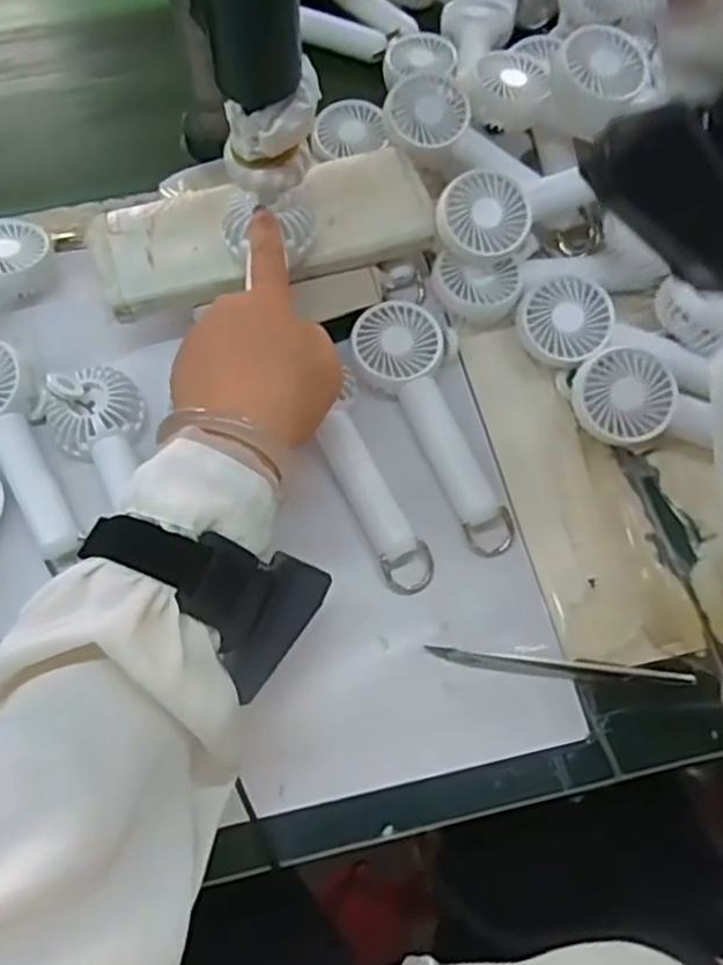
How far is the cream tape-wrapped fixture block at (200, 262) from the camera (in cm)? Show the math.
Edges: (98, 273), (430, 198)
Physical size parallel to the image plane ≈ 22.0 cm
Size in pixels = √((430 - 98)² + (273 - 198)²) = 340 px
Focal length ≈ 730 px
Depth = focal length × physical size / size in pixels = 730 × 22.0 / 340 = 47.2 cm
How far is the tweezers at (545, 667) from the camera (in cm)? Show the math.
Edges: (430, 653), (697, 683)
Physical size parallel to the image plane ≈ 14.4 cm
Size in pixels = √((697 - 430)² + (683 - 653)²) = 269 px
Depth = focal length × physical size / size in pixels = 730 × 14.4 / 269 = 39.1 cm
